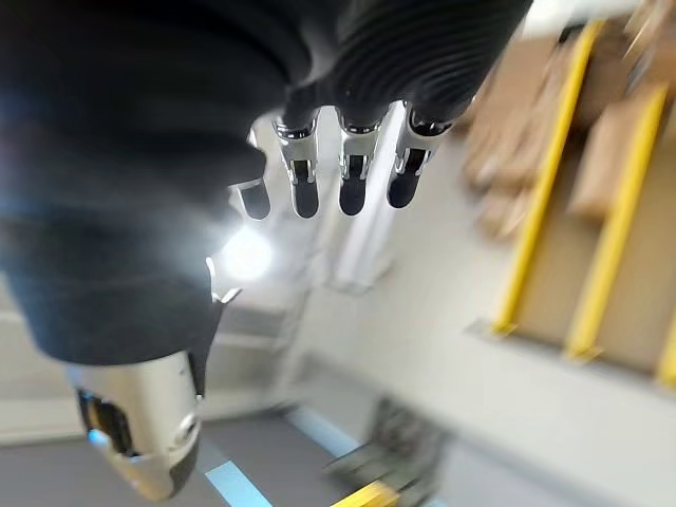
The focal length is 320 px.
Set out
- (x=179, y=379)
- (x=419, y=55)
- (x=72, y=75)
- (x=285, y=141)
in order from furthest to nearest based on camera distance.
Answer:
(x=285, y=141) > (x=179, y=379) > (x=419, y=55) > (x=72, y=75)

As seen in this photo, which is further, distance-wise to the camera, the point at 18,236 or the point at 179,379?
the point at 179,379

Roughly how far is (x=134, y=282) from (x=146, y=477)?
0.102 metres

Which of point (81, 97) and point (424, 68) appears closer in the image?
point (81, 97)

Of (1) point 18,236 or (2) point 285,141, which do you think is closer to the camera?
(1) point 18,236

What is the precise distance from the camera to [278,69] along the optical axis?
0.048 metres

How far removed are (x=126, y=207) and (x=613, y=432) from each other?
219.8cm

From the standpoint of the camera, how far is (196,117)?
0.147 ft

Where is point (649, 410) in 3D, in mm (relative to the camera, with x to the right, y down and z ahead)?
(1492, 666, 1433)

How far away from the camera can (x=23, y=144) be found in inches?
1.58

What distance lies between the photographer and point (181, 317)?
0.214ft

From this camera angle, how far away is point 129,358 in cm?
6.4

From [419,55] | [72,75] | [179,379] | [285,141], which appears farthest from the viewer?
[285,141]

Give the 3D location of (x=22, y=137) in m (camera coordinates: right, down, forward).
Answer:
(-0.039, -0.017, 0.040)

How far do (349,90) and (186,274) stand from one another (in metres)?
0.053

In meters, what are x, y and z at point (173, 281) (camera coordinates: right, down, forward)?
(-0.029, 0.003, 0.060)

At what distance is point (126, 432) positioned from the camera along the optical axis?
0.320 ft

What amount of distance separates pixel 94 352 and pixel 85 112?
0.146ft

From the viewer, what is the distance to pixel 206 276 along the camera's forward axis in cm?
6.4

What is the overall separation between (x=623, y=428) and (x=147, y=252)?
7.164 ft

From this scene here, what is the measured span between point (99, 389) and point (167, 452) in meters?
0.058

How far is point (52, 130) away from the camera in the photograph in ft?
0.131

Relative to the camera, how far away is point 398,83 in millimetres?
66
